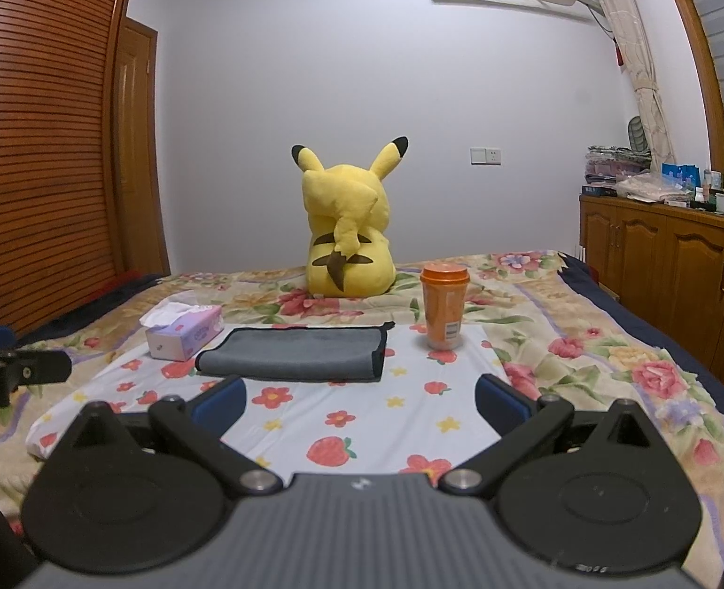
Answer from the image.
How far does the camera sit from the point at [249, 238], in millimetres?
Its depth is about 1951 mm.

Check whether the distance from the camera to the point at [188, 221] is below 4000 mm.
Yes.

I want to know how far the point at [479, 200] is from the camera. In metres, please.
Estimated at 1.766 m.

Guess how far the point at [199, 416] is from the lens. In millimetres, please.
Depth: 92 mm.

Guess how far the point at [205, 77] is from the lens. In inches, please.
The camera is 65.5 in from the point at [205, 77].

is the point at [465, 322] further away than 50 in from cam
No.

